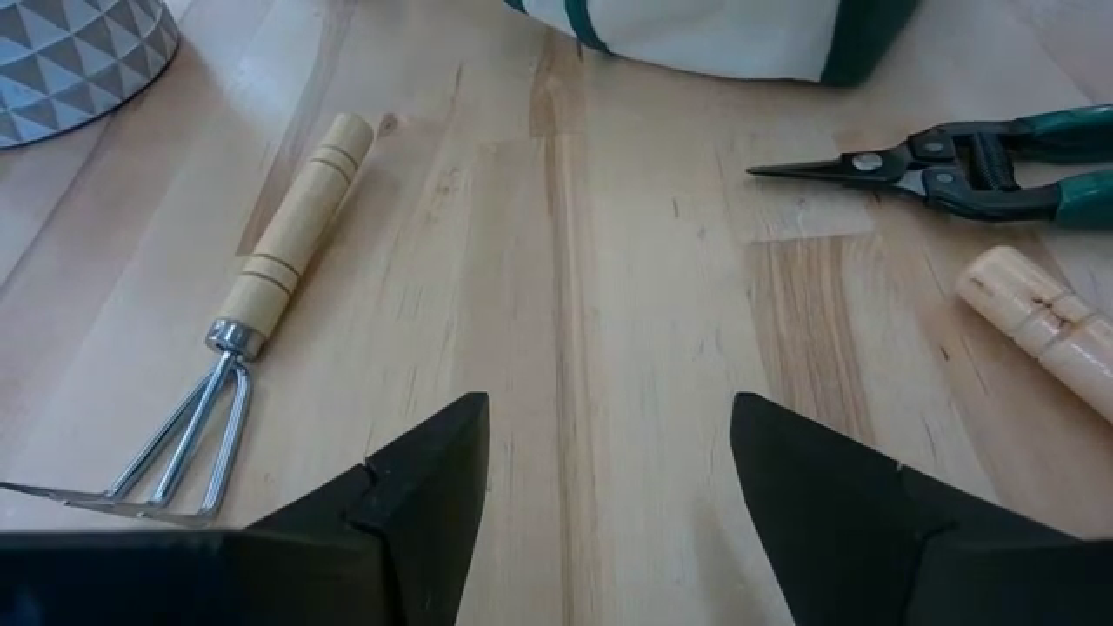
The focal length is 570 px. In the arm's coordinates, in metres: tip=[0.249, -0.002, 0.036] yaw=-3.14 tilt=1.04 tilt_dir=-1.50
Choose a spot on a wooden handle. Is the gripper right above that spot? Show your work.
Wooden handle: at (1053, 324)
Going straight down, the gripper lands at: (622, 493)
Gap right in the image ~ 0.107 m
Gap up in the image ~ 0.031 m
Image right, in the arm's axes = (cos(yaw), sin(yaw)) = (cos(-3.14), sin(-3.14)) = (-1.000, -0.002)
Image up, in the arm's axes = (-sin(yaw), cos(yaw)) = (0.002, -1.000)
Move = gap right * image right + gap up * image up = 0.107 * (-1.000, -0.002) + 0.031 * (0.002, -1.000) = (-0.107, -0.031) m
Target = tip + move = (0.249, -0.002) + (-0.107, -0.031) = (0.142, -0.033) m
Length of the move = sqrt((-0.107)**2 + (-0.031)**2) = 0.111 m
Lined up (within 0.02 m)? 0.111 >= 0.02, so no
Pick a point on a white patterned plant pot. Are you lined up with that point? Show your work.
White patterned plant pot: at (87, 49)
Going straight down, the gripper lands at: (622, 493)
Gap right in the image ~ -0.230 m
Gap up in the image ~ 0.202 m
Image right, in the arm's axes = (cos(yaw), sin(yaw)) = (cos(-3.14), sin(-3.14)) = (-1.000, -0.002)
Image up, in the arm's axes = (-sin(yaw), cos(yaw)) = (0.002, -1.000)
Move = gap right * image right + gap up * image up = -0.230 * (-1.000, -0.002) + 0.202 * (0.002, -1.000) = (0.230, -0.202) m
Target = tip + move = (0.249, -0.002) + (0.230, -0.202) = (0.479, -0.204) m
Length of the move = sqrt(0.230**2 + (-0.202)**2) = 0.306 m
Lined up (within 0.02 m)? 0.306 >= 0.02, so no
